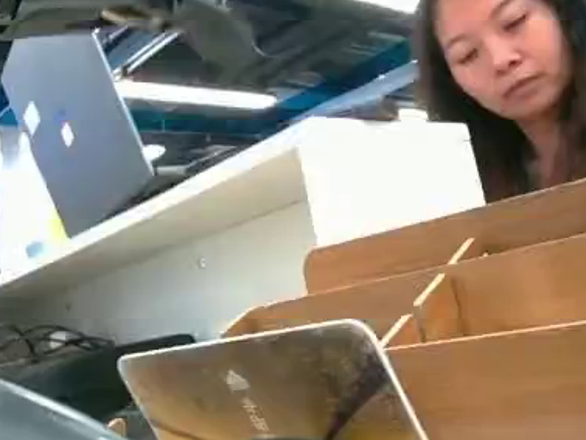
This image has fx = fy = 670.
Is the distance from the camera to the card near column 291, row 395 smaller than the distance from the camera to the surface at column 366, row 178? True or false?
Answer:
True
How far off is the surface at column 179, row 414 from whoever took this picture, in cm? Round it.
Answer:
Approximately 11 cm
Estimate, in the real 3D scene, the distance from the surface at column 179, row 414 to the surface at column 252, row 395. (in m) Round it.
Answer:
Approximately 0.02 m
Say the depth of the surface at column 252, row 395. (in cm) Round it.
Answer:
Approximately 9 cm
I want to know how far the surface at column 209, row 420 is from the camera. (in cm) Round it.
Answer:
Approximately 10 cm
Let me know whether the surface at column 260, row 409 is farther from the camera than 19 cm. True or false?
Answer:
False
